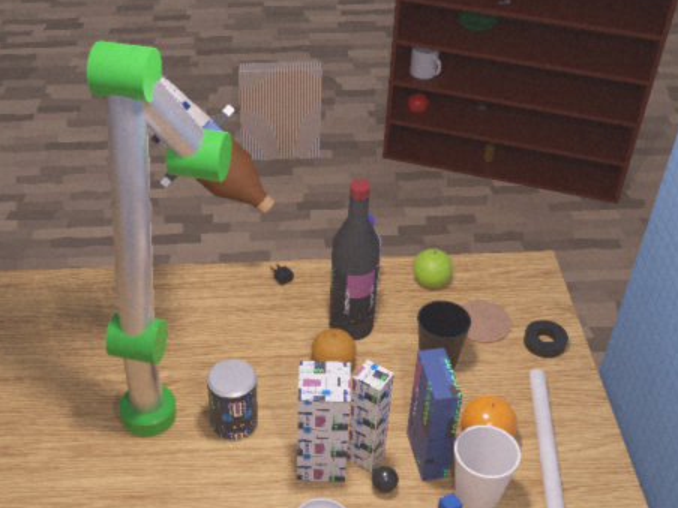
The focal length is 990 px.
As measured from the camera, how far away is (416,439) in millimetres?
1460

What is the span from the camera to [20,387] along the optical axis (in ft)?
5.11

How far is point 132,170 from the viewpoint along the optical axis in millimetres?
1241

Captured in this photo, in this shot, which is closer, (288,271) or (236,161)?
(236,161)

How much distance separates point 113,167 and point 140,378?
344mm

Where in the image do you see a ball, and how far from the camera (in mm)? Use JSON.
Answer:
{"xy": [384, 480], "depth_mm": 1412}

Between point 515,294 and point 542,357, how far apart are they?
0.493ft

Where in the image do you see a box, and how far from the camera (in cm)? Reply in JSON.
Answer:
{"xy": [434, 414], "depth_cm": 135.1}

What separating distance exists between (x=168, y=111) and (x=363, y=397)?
0.47 metres

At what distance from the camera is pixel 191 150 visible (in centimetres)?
127.3

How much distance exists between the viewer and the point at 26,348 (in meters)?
1.62

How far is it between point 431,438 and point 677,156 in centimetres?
68.9

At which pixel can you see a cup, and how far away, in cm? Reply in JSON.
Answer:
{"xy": [488, 459], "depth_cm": 144.0}

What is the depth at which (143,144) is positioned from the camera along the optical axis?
1235 mm

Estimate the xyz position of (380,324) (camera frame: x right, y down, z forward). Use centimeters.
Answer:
(7.0, 12.0, 169.2)

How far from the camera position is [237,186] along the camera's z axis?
1552 millimetres

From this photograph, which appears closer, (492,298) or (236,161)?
(236,161)

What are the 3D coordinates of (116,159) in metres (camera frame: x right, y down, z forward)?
(-0.280, -0.119, 1.235)

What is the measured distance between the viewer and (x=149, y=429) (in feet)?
4.85

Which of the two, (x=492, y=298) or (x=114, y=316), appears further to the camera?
(x=492, y=298)
